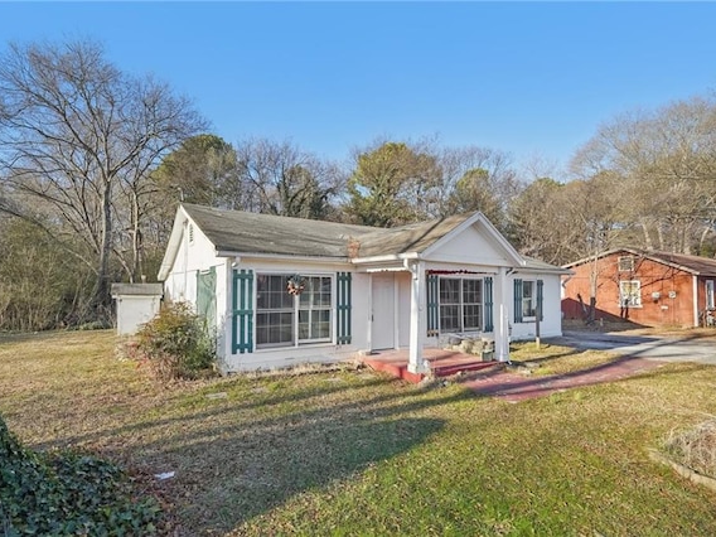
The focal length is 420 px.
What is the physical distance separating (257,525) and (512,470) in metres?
2.71

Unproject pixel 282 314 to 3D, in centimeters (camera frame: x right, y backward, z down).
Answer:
(-171, -967, 105)

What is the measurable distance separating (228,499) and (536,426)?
433 cm

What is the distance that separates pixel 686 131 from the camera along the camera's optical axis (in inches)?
936

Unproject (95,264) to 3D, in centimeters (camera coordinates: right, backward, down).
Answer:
(-1407, -2286, -24)

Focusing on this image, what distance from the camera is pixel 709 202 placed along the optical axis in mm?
17619

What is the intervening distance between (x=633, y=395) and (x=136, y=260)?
77.8 ft

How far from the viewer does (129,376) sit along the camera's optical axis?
9.09m

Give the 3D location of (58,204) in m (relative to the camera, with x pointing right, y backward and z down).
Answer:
(-16.24, -23.19, -3.46)

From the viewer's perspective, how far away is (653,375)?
30.7 ft

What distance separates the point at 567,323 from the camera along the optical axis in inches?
917

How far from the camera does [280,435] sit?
5622 millimetres

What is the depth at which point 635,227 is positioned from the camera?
98.5 feet

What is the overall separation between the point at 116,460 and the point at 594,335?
1782 cm

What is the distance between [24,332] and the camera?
58.6ft

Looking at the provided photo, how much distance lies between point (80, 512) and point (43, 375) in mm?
7582

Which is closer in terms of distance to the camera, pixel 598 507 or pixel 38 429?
pixel 598 507

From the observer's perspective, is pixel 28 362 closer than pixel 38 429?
No

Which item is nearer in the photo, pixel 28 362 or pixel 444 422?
pixel 444 422

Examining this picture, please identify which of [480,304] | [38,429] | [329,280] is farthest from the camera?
[480,304]

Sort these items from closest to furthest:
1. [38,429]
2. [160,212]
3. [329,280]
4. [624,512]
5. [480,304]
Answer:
[624,512], [38,429], [329,280], [480,304], [160,212]

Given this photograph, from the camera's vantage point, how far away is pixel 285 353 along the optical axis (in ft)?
31.5

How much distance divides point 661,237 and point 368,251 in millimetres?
28388
